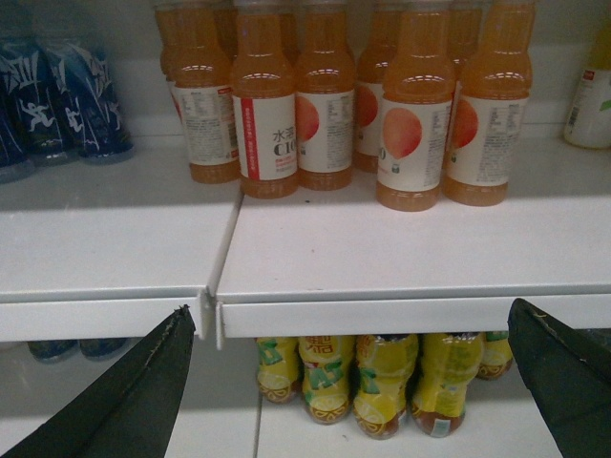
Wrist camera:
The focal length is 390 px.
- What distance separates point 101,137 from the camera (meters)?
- Maybe 0.479 meters.
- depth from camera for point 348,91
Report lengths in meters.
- Roughly 0.374 meters from the viewpoint.
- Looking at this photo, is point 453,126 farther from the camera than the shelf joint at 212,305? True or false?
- true
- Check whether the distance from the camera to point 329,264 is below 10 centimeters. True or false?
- false
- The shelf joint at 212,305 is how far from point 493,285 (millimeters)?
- approx 208 millimeters
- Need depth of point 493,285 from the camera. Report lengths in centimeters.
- About 28.1 centimeters.
